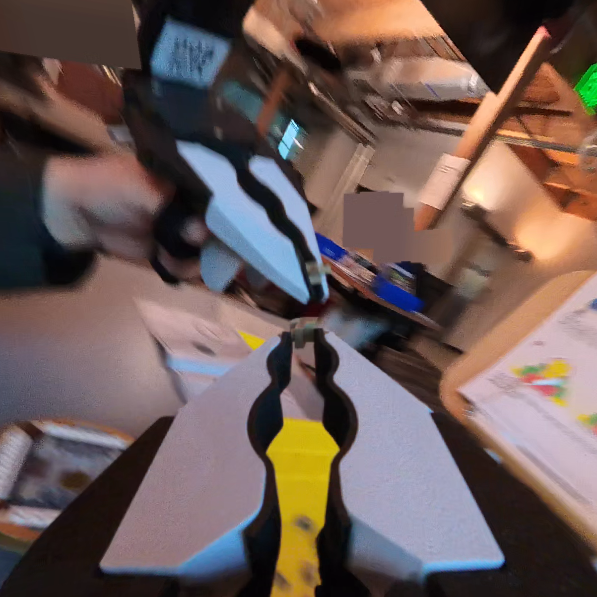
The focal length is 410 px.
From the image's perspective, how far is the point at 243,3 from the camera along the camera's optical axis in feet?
0.79

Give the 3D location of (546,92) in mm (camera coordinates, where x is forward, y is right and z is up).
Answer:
(4667, 2615, 2064)

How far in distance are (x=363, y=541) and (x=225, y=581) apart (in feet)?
0.08

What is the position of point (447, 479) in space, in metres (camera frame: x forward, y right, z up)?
(0.072, 0.029, -0.035)

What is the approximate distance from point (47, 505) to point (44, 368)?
0.677ft

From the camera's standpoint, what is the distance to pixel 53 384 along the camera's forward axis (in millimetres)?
361

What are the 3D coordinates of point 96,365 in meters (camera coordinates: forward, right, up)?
(0.421, -0.209, -0.074)

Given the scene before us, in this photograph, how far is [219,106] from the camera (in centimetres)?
27.6

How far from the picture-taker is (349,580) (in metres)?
0.28

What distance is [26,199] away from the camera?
0.29 metres

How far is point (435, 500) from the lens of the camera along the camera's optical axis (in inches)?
2.67

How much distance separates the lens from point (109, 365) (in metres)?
0.43

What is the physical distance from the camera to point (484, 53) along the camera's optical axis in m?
3.31

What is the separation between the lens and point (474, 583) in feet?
0.18
